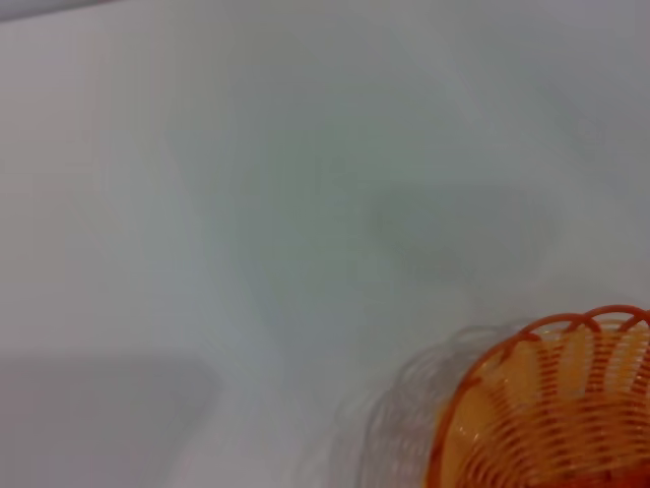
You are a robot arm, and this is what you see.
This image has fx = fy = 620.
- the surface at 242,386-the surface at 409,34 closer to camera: the surface at 242,386
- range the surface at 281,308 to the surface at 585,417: 14.9cm
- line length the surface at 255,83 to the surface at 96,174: 10.0cm
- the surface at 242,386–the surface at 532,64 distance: 28.1cm
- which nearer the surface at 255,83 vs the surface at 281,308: the surface at 281,308
